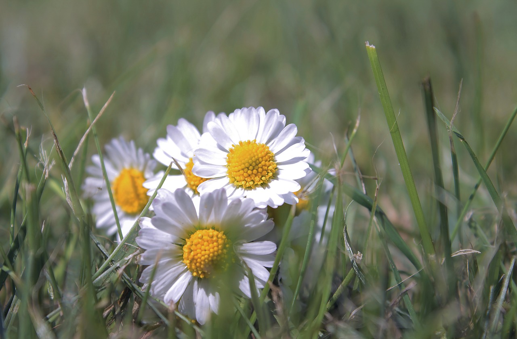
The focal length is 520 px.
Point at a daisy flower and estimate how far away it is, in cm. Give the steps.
Pixel: (203, 249)
Endpoints: (139, 262), (270, 230)
Size in the image = sqrt((270 - 139)**2 + (262 - 230)**2) = 135 px
Real size ~ 2.1 cm
Distance from the camera = focal length * real size / size in the image = 520 * 2.1 / 135 = 8.1 cm
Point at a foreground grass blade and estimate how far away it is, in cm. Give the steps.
Pixel: (400, 150)
Endpoints: (367, 43), (431, 255)
Size in the image = sqrt((431 - 367)**2 + (255 - 43)**2) = 221 px
Real size ~ 3.7 cm
Distance from the camera = focal length * real size / size in the image = 520 * 3.7 / 221 = 8.7 cm
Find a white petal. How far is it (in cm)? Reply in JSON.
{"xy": [202, 302], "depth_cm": 8.2}
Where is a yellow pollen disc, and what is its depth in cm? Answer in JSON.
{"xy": [250, 164], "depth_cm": 8.7}
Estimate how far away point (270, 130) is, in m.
0.090
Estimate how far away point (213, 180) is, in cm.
8.8
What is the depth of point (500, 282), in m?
0.085
